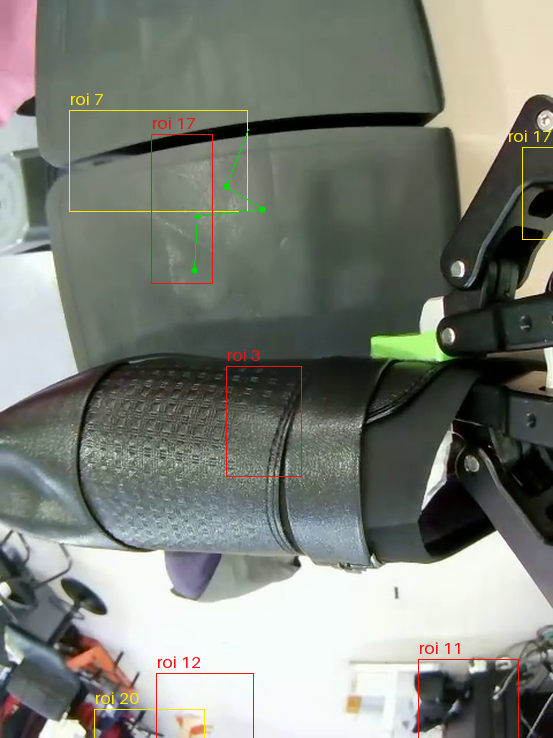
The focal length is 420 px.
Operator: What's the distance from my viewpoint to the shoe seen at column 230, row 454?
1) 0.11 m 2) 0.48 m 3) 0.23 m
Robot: 1)
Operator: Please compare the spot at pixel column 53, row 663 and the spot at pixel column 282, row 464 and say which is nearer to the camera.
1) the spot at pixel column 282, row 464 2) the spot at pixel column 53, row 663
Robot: 1)
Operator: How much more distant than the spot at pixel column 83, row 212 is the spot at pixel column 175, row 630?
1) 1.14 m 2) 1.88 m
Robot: 2)
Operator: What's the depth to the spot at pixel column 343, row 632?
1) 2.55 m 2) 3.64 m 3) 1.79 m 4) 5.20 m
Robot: 3)
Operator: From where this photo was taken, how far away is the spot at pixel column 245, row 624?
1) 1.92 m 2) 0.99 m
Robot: 1)
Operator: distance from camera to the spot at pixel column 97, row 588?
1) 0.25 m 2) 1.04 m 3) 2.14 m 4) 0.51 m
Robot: 3)
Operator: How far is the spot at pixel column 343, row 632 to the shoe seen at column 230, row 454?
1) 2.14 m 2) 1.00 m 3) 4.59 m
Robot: 1)
